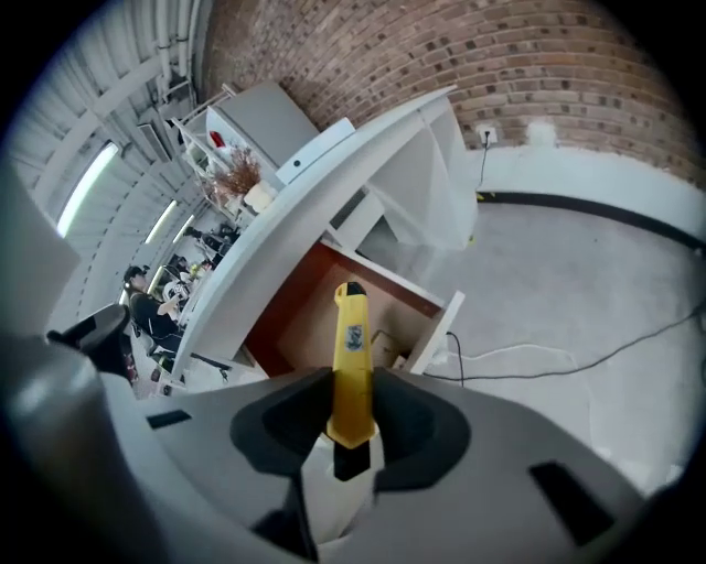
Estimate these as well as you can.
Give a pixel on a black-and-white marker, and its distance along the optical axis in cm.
I can't answer that: there isn't a black-and-white marker in the photo.
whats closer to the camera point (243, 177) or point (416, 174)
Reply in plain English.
Pretty sure it's point (243, 177).
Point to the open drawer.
(321, 321)
